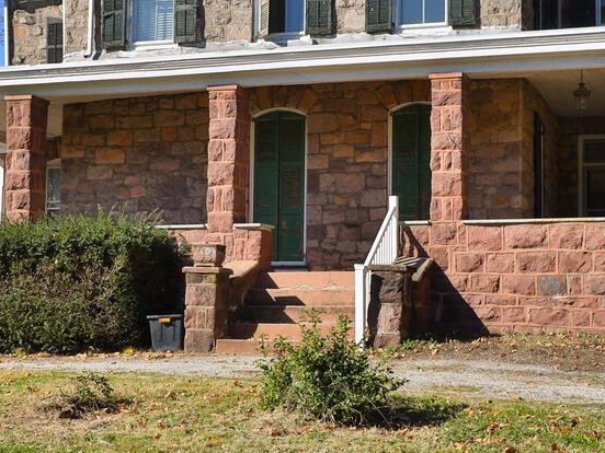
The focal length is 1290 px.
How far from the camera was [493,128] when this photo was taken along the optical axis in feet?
55.8

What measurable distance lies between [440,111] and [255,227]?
105 inches

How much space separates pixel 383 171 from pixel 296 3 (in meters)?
2.65

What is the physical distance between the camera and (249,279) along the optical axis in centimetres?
1549

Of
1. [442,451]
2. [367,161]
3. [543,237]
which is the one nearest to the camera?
[442,451]

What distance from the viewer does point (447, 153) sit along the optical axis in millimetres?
15335

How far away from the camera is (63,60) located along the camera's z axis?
2064 centimetres

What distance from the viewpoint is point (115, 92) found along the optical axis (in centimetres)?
1703

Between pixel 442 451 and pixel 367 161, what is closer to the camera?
pixel 442 451

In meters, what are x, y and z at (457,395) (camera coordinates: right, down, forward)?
(1.19, 1.30, 10.18)

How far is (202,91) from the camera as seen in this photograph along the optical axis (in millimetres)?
18058

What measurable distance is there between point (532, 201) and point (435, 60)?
9.98ft

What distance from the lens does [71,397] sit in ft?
32.1

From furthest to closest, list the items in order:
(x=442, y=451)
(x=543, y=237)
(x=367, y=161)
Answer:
1. (x=367, y=161)
2. (x=543, y=237)
3. (x=442, y=451)

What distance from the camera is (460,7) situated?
17.1 m

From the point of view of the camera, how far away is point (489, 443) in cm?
847

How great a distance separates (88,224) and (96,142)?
5.27m

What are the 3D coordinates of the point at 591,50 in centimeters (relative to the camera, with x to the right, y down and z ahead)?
(331, -203, 1500)

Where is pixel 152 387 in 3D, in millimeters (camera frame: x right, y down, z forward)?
(-1229, 1320, 10628)

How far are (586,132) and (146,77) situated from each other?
736cm

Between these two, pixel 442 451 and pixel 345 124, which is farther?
pixel 345 124

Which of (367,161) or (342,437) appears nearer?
(342,437)

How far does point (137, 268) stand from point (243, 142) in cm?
297
